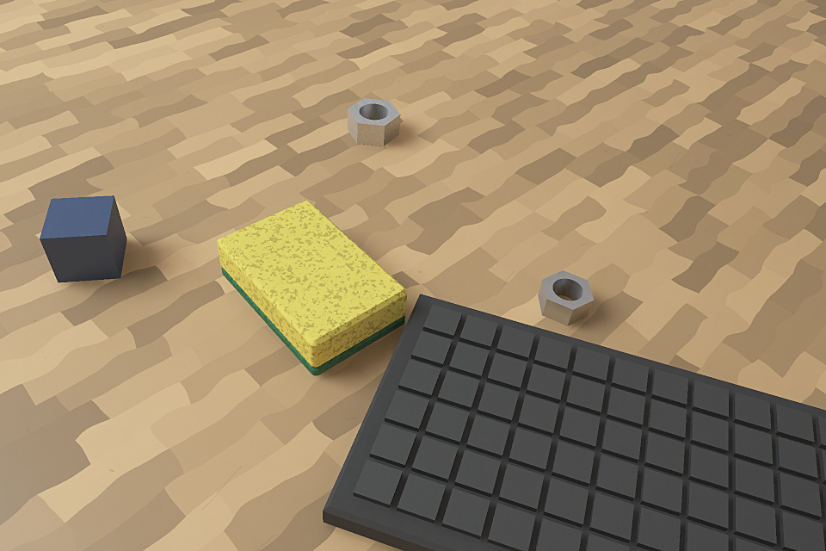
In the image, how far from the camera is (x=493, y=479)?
0.959 feet

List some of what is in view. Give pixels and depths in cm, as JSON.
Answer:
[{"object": "sponge", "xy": [312, 285], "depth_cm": 35.0}]

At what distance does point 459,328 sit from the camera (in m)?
0.353

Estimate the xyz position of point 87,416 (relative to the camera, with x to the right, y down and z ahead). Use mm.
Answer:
(-149, 64, 319)

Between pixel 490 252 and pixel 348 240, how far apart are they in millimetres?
90

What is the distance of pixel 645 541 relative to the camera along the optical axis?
0.910 ft

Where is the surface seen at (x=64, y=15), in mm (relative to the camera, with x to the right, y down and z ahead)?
(-292, -218, 585)

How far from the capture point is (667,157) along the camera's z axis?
1.637ft

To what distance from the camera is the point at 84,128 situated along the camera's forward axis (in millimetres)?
475

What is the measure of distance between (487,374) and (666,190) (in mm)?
219

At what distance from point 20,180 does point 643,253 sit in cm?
38.7

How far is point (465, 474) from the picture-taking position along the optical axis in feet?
0.960

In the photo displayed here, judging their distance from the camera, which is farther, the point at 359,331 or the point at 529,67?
the point at 529,67

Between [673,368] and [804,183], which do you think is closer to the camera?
[673,368]

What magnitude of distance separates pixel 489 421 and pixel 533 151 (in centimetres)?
24.3

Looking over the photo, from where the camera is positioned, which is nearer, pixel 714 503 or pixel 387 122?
pixel 714 503

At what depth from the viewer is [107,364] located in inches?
13.38

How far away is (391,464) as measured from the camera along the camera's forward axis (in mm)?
297
